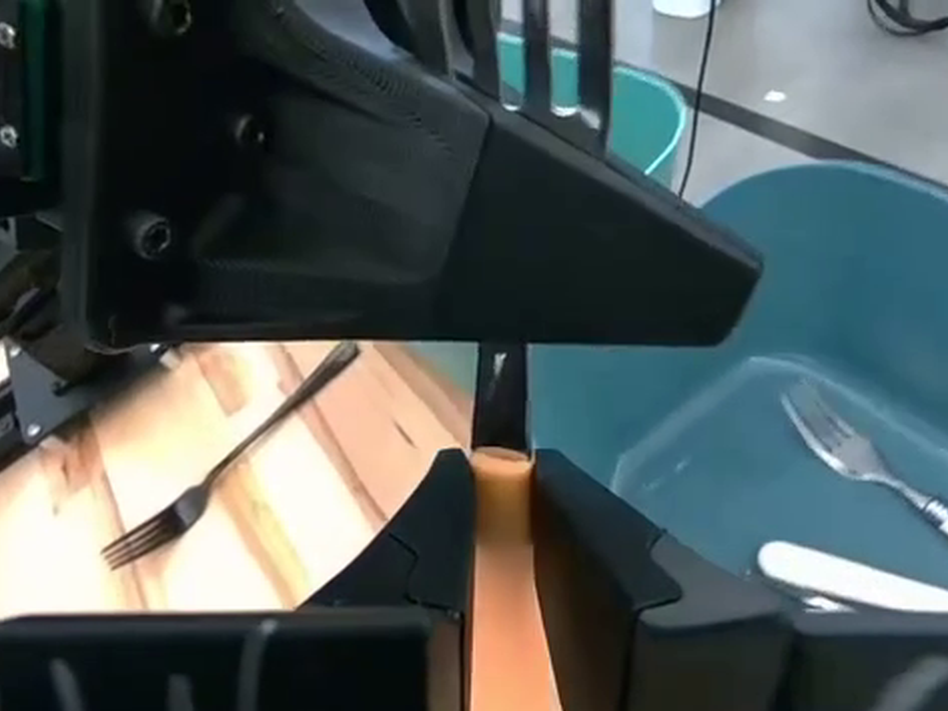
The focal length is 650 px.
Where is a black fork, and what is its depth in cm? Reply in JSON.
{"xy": [165, 527], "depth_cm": 41.5}
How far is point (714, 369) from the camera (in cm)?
35.0
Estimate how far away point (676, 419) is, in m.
0.348
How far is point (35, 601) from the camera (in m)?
0.415
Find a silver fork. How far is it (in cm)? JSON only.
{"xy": [838, 443], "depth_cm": 31.9}
